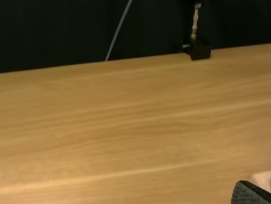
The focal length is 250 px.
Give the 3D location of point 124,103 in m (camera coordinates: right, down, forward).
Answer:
(-0.022, 0.003, 0.467)

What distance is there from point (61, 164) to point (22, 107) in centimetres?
17.8

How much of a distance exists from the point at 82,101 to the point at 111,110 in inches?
2.60

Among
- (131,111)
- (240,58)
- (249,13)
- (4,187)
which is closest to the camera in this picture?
(4,187)

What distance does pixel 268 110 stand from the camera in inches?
17.71

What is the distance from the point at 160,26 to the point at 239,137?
1.354 ft

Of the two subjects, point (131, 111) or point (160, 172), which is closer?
point (160, 172)

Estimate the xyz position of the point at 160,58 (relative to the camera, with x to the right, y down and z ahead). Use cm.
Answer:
(6.0, -10.5, 62.6)

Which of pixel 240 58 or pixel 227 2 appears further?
pixel 227 2

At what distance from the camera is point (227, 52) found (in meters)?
0.65

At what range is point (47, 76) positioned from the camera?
560 mm

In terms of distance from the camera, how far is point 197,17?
1.991ft

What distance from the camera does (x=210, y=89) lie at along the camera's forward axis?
0.51 metres

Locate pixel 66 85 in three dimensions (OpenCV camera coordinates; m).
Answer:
(-0.147, -0.035, 0.524)

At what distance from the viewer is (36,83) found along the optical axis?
533 millimetres

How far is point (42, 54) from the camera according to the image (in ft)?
2.18

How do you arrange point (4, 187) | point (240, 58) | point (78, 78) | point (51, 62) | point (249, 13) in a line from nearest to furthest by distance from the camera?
1. point (4, 187)
2. point (78, 78)
3. point (240, 58)
4. point (51, 62)
5. point (249, 13)

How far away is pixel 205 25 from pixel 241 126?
413 mm

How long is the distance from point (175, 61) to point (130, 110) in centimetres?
21.9

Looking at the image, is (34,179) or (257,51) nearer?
(34,179)

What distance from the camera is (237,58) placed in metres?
0.62

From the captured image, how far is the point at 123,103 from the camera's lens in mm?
467

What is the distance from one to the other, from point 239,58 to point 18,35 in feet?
1.79
